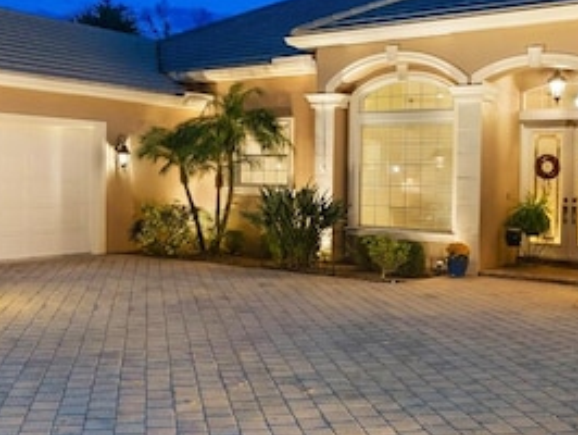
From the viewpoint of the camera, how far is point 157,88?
15.9 meters

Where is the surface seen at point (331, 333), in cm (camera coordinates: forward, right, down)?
(841, 45, 126)

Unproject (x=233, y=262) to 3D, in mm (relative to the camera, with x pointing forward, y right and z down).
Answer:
(14423, -1079, 831)

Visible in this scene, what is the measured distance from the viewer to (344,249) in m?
13.9

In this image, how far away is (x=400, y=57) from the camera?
13.1 meters

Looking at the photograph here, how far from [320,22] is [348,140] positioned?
223 centimetres

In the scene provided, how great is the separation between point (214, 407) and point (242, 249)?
9866mm

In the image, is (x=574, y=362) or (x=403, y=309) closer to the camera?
(x=574, y=362)

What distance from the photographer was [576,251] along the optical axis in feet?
47.8

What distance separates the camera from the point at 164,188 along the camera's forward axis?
1650 centimetres

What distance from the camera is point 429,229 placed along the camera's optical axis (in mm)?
13296

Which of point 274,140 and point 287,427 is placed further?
point 274,140

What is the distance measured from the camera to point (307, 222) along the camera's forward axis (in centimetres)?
1338

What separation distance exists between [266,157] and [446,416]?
34.0 feet

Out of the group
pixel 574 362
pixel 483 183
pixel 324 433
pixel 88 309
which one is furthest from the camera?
pixel 483 183

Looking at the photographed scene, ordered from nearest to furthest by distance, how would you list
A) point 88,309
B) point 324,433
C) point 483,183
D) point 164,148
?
1. point 324,433
2. point 88,309
3. point 483,183
4. point 164,148

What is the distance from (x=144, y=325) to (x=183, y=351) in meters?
1.32

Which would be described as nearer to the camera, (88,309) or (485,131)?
(88,309)

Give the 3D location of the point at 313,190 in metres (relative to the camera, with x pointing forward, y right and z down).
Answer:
(13.78, 0.43, -0.51)

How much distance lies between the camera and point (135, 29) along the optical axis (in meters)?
37.8

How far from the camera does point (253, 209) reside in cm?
1549

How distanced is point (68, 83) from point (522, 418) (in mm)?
11204

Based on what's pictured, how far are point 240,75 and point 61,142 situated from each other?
396 cm
